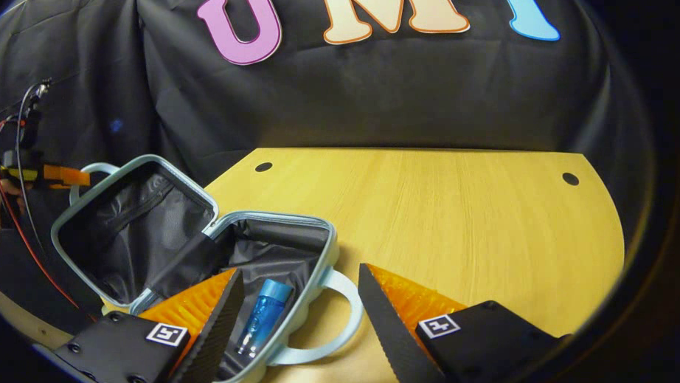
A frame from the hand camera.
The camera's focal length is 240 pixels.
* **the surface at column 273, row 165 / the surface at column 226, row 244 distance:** 0.37 meters.
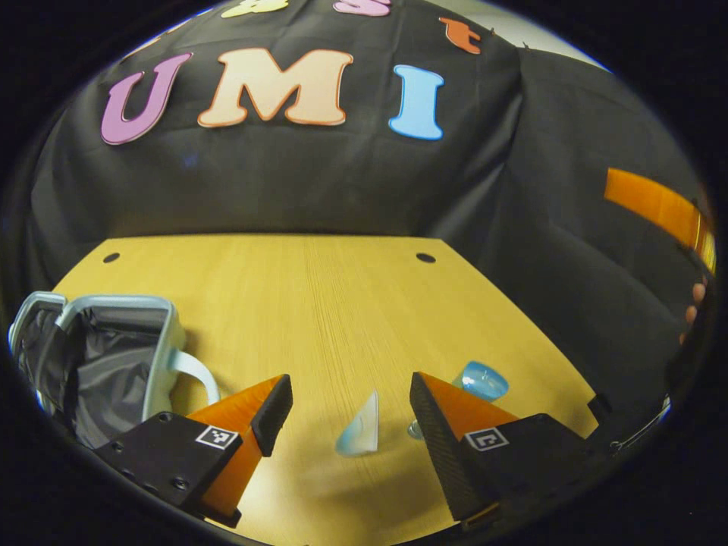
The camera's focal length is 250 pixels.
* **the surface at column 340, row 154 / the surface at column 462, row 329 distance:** 0.51 meters.
